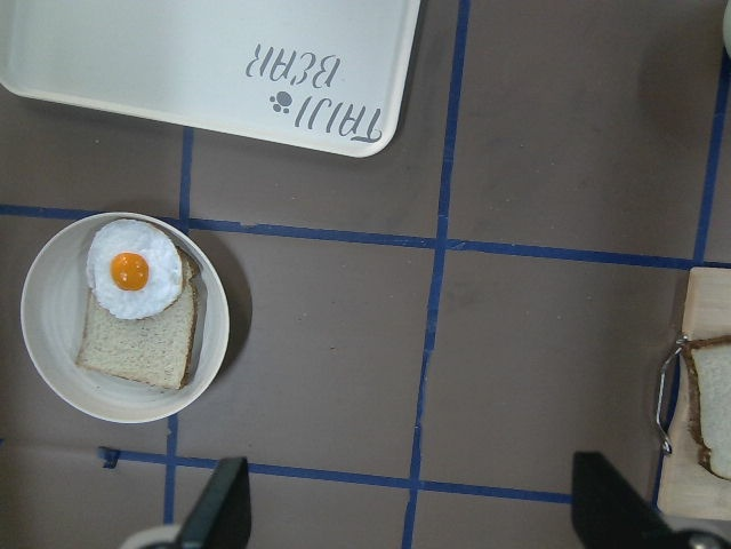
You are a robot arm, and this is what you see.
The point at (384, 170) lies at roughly 491 millimeters from the camera.
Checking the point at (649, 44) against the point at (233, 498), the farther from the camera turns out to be the point at (649, 44).
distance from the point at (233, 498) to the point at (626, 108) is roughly 480 millimeters
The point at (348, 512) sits 530 millimeters from the camera.
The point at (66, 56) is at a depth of 492 millimeters.
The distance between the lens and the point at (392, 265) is 501 millimeters.
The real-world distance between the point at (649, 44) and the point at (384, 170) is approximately 258 millimeters.
